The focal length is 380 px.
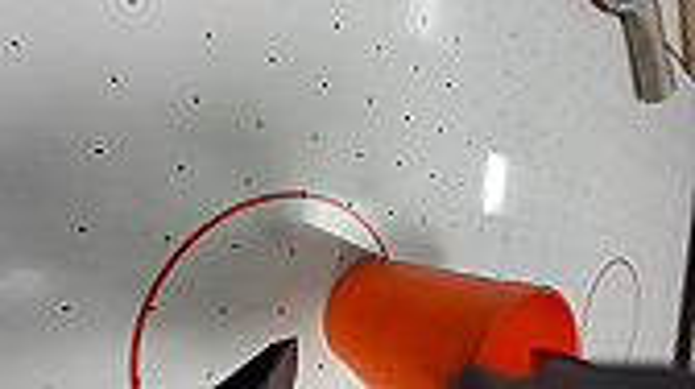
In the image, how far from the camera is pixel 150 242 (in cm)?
13.2

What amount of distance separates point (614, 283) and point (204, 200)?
1.233 feet

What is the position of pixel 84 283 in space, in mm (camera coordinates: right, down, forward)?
(-86, 29, 122)

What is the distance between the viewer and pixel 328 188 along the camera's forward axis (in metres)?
0.170

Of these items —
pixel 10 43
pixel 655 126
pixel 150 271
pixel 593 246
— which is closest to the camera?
pixel 10 43

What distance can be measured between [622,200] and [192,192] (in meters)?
0.375

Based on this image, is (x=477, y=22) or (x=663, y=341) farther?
(x=663, y=341)

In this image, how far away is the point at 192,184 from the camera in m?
0.138

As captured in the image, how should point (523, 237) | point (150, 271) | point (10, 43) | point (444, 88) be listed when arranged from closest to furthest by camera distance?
point (10, 43)
point (150, 271)
point (444, 88)
point (523, 237)

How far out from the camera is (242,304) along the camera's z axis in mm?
152

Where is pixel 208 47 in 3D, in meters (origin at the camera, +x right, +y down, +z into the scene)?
(-0.051, -0.054, 0.138)

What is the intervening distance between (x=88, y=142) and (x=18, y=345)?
2.57 inches

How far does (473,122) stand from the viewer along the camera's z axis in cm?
22.2

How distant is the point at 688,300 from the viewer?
479 millimetres

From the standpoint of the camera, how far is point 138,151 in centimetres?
12.8

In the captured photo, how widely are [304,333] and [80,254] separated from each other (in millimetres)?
93

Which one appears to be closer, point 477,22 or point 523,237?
point 477,22

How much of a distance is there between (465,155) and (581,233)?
159mm

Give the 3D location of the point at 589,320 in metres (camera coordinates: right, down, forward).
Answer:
(0.211, 0.110, 0.327)

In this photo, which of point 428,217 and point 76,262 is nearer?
point 76,262

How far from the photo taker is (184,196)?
0.449 ft

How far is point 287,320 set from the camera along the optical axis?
0.537 feet

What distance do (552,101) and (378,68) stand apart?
158 millimetres
